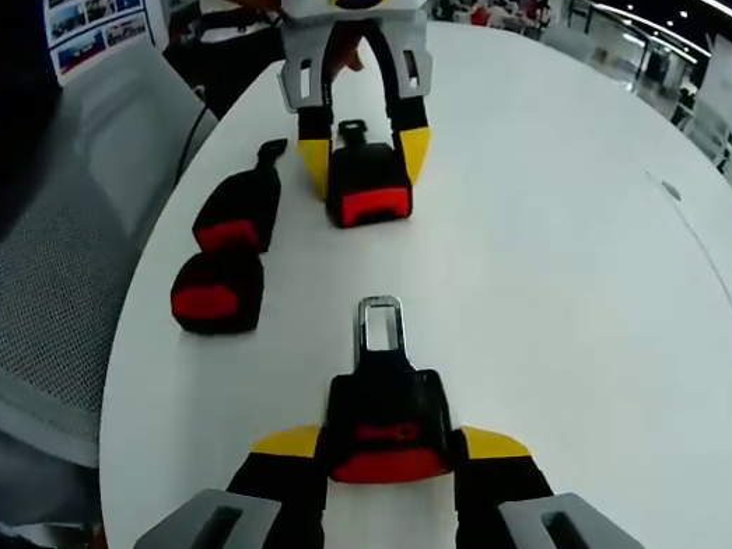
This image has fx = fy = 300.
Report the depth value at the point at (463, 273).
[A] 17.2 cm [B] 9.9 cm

[A] 17.2 cm

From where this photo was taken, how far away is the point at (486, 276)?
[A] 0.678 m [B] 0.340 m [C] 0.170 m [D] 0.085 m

[C] 0.170 m

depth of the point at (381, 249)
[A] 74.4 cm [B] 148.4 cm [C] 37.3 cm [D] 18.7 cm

[D] 18.7 cm

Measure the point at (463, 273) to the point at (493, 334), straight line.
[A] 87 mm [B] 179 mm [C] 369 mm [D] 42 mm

[D] 42 mm

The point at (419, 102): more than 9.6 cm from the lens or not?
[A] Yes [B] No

[A] Yes

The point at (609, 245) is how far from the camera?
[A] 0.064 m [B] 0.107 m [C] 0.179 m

[C] 0.179 m

